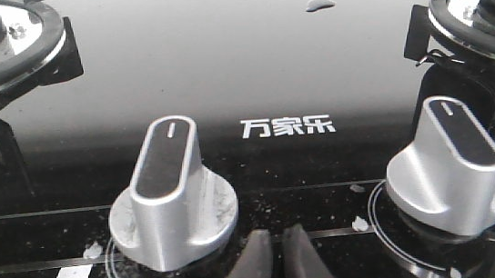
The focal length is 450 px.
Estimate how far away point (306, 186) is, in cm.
19.7
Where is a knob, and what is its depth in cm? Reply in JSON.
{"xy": [174, 216], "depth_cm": 13.0}
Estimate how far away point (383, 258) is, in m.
0.165
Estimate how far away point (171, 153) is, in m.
0.143
